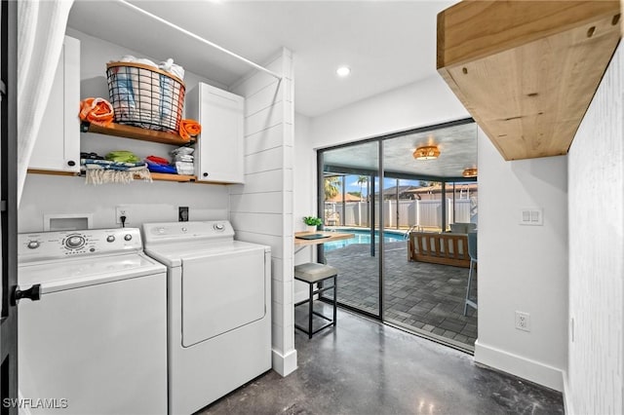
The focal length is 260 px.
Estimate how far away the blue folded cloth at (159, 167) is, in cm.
200.0
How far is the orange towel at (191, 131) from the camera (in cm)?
202.6
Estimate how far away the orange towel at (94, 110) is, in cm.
164.8
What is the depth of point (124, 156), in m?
1.84
